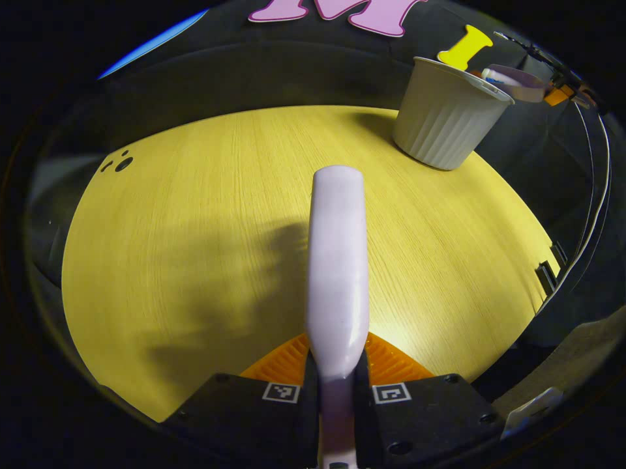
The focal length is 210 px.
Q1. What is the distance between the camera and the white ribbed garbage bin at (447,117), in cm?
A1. 25.7 centimeters

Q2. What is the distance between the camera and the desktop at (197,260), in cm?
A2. 21.9 centimeters

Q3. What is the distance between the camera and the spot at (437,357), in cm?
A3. 17.5 centimeters

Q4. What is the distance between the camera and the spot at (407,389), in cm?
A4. 5.9 centimeters

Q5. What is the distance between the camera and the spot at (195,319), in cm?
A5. 18.4 centimeters

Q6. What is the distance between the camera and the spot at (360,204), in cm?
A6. 13.9 centimeters

